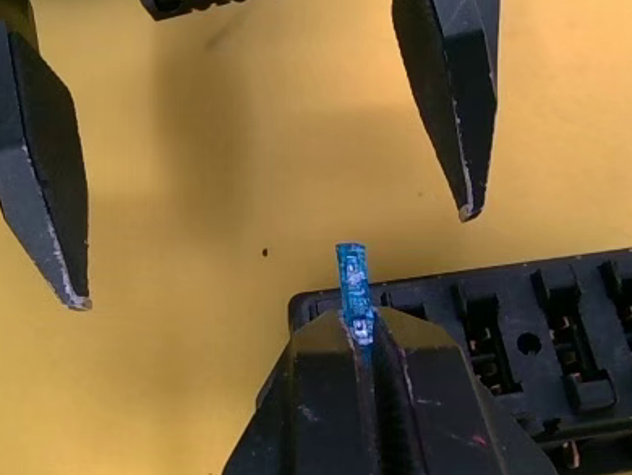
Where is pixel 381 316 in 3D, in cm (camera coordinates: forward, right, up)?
(9.8, 1.0, -1.2)

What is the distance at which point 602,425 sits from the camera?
126mm

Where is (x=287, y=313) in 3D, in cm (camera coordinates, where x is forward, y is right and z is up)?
(16.1, -0.7, -1.9)

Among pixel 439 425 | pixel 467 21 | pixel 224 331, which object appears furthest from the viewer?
pixel 224 331

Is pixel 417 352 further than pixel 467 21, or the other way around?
pixel 467 21

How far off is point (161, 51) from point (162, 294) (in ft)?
0.26

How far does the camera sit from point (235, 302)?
16.2 cm

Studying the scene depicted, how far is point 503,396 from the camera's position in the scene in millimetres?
126

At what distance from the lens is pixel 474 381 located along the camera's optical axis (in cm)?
7.3

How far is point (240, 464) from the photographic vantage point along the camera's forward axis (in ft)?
0.22

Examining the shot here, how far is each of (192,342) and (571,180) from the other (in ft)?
0.37

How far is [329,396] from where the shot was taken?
0.234 ft

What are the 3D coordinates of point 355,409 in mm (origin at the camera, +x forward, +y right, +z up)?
(70, 4, -19)

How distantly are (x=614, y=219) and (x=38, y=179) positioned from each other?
0.474 feet

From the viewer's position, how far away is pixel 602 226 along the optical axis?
0.568 feet

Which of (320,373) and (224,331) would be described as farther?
(224,331)

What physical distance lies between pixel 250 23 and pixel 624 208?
0.405 feet

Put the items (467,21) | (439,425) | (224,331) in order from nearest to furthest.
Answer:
(439,425)
(467,21)
(224,331)

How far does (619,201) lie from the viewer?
177 mm

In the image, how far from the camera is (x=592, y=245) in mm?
170

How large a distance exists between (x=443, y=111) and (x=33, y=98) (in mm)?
79
